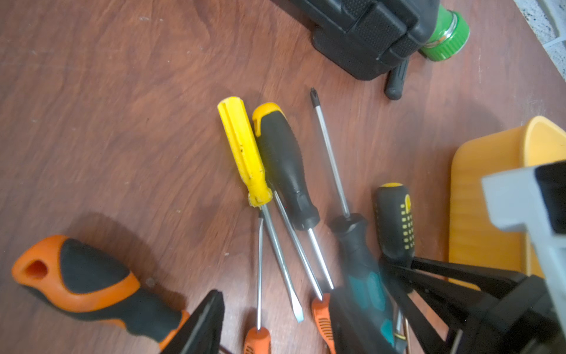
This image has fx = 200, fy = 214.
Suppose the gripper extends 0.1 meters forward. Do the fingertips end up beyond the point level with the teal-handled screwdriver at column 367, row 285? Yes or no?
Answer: Yes.
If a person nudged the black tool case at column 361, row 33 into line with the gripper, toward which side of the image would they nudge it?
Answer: left
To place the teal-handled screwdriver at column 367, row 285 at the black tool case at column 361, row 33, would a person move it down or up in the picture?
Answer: up
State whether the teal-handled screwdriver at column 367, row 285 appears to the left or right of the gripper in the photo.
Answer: right
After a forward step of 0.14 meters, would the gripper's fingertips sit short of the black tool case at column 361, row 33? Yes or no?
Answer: No.
